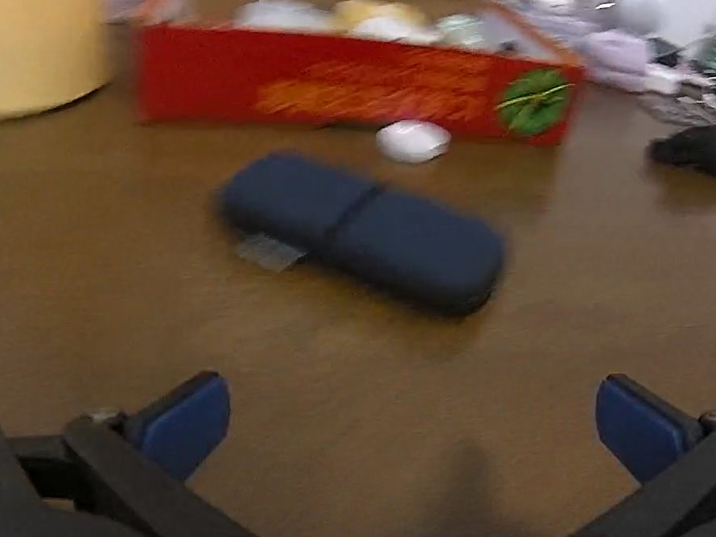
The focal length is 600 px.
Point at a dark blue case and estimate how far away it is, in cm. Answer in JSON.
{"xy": [438, 258], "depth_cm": 25.7}
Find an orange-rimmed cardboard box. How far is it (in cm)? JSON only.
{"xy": [201, 65], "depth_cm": 35.5}
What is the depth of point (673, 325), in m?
0.295
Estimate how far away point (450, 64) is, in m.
0.399
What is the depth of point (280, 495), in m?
0.176
